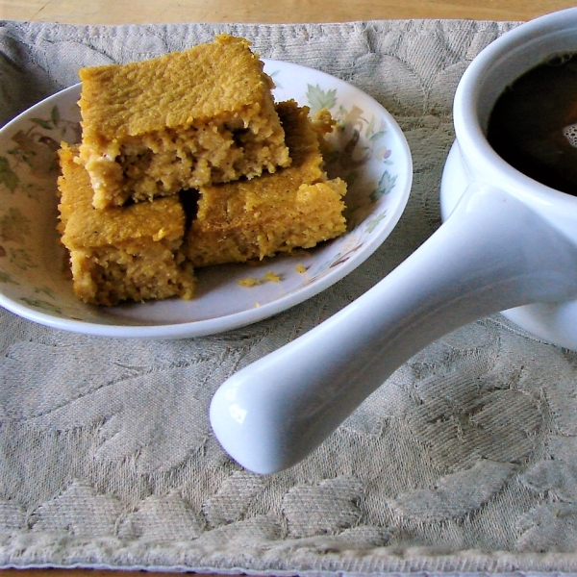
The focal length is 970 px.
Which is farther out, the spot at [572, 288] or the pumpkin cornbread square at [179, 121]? The pumpkin cornbread square at [179, 121].
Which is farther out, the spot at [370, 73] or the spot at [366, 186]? The spot at [370, 73].
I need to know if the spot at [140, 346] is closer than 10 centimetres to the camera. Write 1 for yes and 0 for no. 0
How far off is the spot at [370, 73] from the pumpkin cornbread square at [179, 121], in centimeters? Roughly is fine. 9 centimetres.
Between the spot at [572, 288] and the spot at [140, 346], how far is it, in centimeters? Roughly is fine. 12 centimetres.
